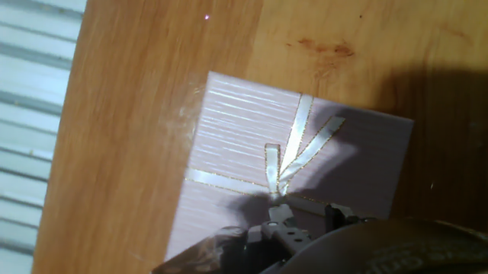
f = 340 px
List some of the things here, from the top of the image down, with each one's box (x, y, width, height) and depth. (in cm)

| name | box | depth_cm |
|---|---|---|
| white slatted radiator | [0, 0, 86, 274] | 33.4 |
| pink gift box | [166, 72, 247, 188] | 24.9 |

